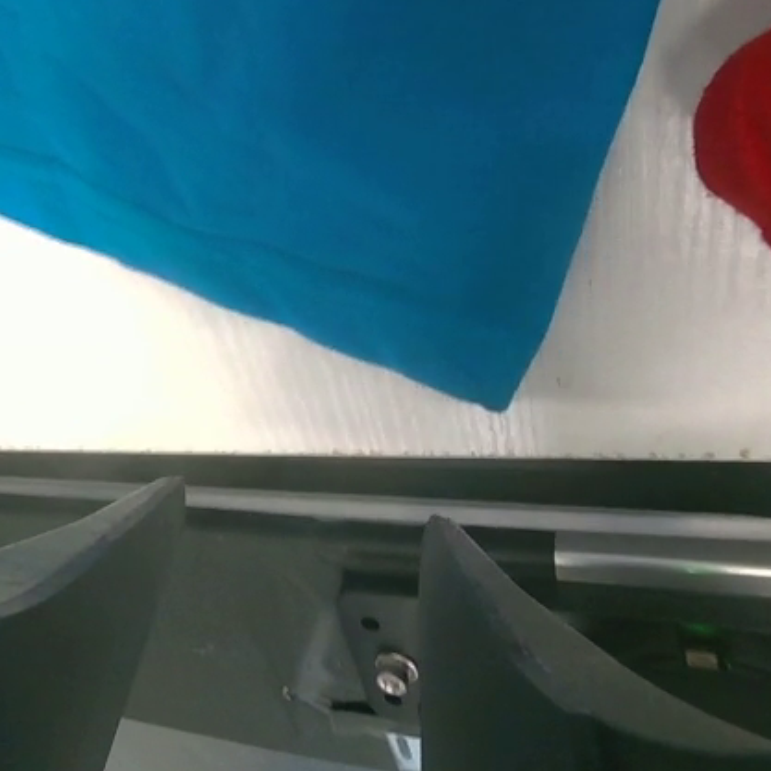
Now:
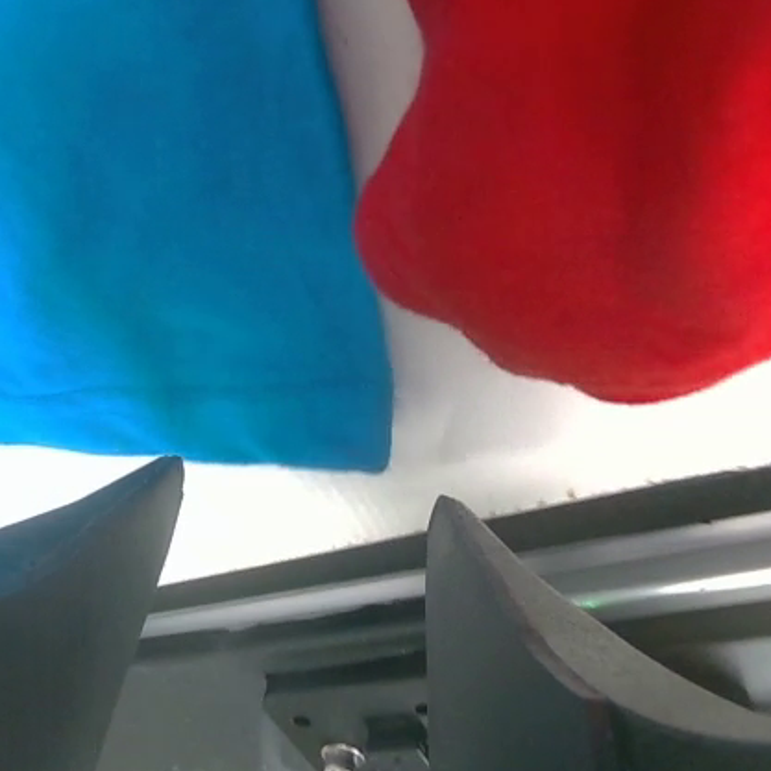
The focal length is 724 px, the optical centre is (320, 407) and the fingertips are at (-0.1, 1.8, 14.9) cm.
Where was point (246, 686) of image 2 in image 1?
[322, 578]
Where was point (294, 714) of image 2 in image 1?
[365, 615]
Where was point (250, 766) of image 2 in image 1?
[292, 659]
